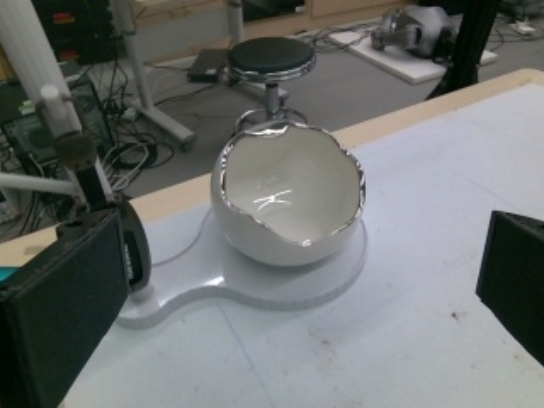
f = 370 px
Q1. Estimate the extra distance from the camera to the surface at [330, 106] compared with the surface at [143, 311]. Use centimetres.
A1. 162.8

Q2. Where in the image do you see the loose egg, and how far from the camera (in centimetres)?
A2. Loose egg not found

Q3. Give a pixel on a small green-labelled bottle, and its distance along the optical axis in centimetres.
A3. Not found

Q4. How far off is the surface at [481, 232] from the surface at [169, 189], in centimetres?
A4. 36.9

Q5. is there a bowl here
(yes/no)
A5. Yes

